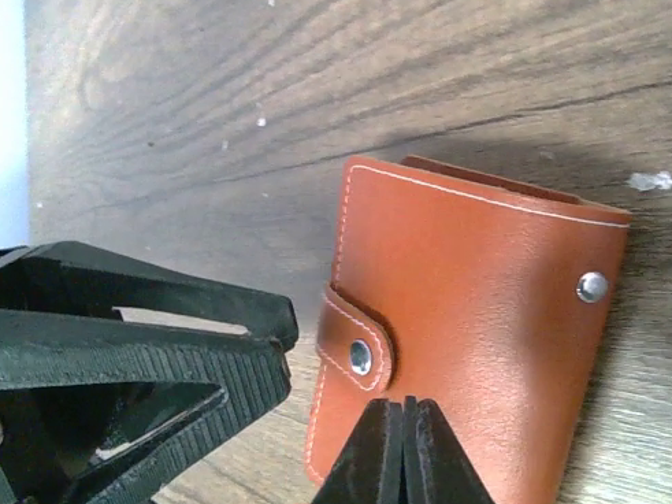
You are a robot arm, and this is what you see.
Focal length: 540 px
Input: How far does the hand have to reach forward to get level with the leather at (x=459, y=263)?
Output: Roughly 3.6 cm
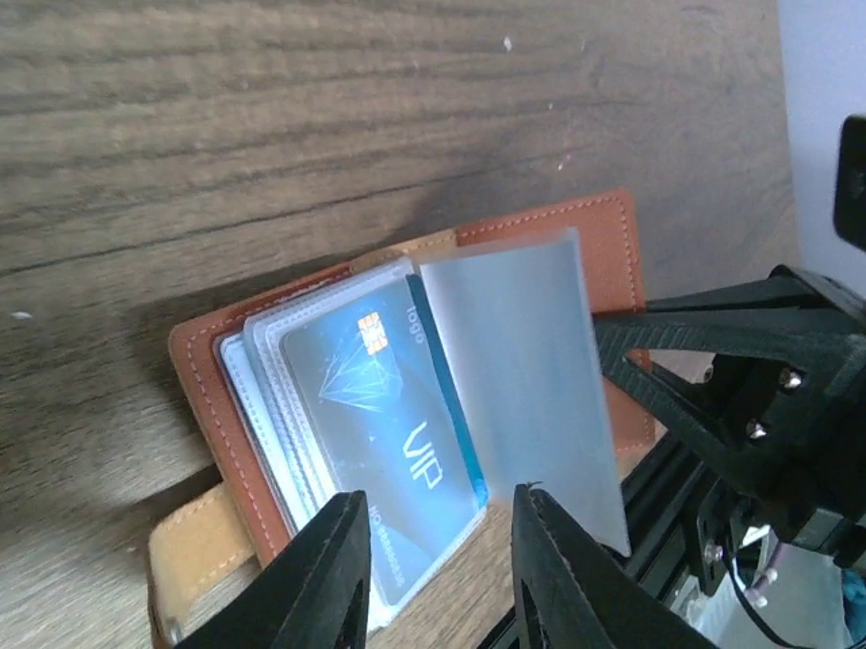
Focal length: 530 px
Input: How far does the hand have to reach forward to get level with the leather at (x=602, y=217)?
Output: Roughly 10.2 cm
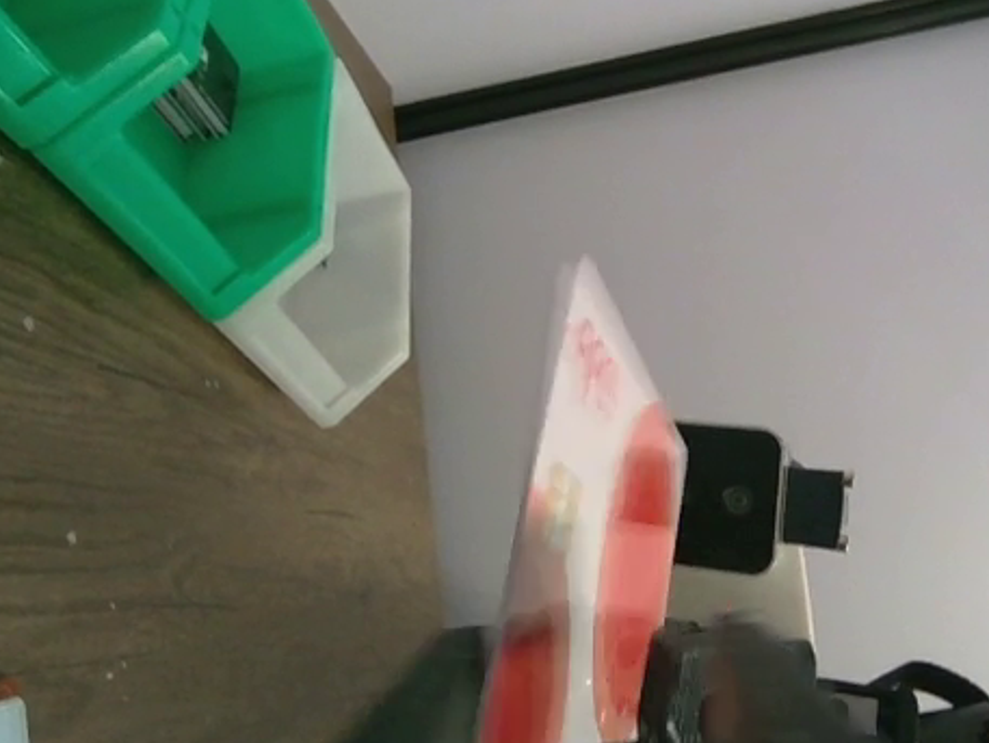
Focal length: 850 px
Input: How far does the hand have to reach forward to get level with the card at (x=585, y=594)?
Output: Roughly 1.8 cm
